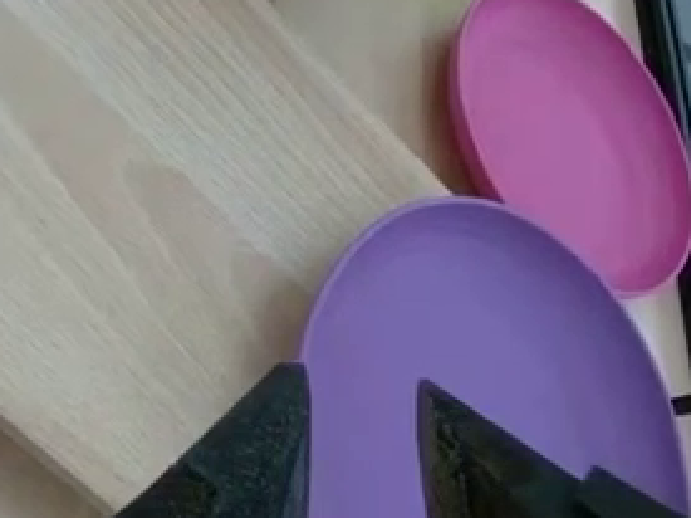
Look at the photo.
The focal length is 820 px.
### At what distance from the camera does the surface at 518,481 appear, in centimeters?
7.5

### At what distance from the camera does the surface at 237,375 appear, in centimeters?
27.2

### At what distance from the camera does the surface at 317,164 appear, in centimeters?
32.2

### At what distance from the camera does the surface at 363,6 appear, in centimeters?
43.0

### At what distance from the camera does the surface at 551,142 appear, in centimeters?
48.1

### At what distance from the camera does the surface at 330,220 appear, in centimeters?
31.8

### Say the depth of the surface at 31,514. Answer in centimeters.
25.6

